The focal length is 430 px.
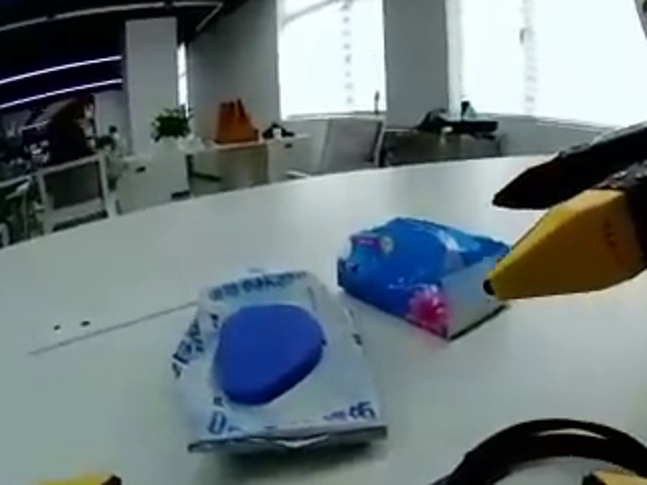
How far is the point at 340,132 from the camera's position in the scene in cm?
274.7

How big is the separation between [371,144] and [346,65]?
1.51 m

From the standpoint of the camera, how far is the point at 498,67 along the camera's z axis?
2371 millimetres

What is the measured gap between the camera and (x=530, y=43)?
211.6 cm

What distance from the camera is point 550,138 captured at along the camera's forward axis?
2.14 meters

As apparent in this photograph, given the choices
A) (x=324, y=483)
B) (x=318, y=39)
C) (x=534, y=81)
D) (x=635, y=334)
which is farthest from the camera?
(x=318, y=39)

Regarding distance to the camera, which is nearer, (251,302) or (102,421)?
(102,421)

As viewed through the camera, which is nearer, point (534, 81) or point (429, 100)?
point (534, 81)

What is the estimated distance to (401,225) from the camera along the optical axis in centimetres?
37.6

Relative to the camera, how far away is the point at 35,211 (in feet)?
6.66

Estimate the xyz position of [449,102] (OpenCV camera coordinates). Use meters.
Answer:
(0.831, -0.964, 2.701)

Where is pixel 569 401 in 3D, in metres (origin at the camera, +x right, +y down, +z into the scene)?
(0.152, 0.097, 0.221)

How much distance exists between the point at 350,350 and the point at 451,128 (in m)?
2.44

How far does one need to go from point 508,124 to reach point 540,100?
27.6cm

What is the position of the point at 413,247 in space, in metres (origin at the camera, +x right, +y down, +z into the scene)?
(0.074, 0.004, 0.349)

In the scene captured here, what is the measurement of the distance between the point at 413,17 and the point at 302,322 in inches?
121.70

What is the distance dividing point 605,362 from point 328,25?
4197 mm

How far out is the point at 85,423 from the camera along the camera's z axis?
0.24m

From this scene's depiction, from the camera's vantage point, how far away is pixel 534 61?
212.5 cm

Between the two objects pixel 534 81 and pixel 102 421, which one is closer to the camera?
pixel 102 421

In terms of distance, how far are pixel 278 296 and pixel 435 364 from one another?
0.14 m

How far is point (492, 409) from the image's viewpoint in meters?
0.23

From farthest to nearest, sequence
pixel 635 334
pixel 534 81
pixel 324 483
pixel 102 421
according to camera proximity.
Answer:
1. pixel 534 81
2. pixel 635 334
3. pixel 102 421
4. pixel 324 483
